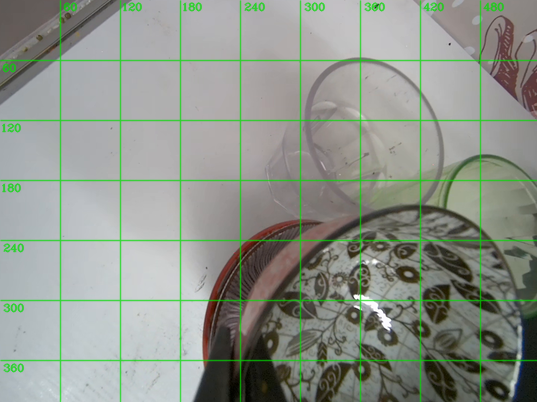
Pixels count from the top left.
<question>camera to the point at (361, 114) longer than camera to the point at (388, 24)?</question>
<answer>No</answer>
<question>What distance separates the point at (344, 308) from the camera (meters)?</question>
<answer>0.125 m</answer>
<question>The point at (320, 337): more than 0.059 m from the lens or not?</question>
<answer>Yes</answer>
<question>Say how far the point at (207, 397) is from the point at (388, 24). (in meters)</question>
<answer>0.354 m</answer>
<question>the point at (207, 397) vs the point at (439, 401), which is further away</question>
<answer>The point at (439, 401)</answer>
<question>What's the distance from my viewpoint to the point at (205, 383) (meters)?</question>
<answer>0.066 m</answer>
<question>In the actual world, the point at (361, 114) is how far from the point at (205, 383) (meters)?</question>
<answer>0.171 m</answer>
